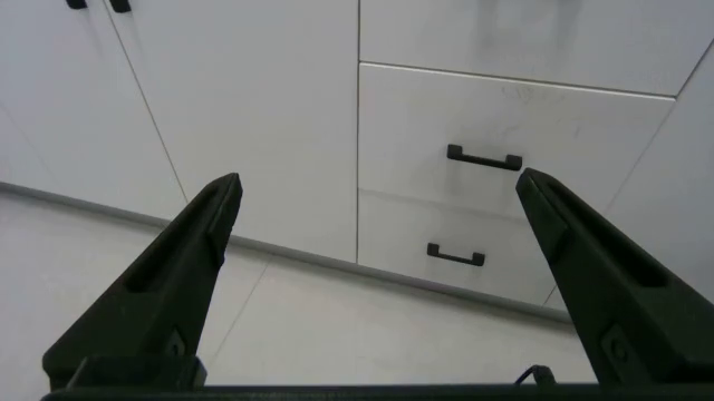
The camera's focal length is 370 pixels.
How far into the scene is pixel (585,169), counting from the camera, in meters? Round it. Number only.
0.50
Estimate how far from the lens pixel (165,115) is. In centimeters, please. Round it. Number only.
62
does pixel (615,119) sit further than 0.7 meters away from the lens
no
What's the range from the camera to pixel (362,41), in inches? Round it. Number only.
18
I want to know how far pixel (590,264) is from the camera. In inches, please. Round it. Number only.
3
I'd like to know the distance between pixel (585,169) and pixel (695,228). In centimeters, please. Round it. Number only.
19
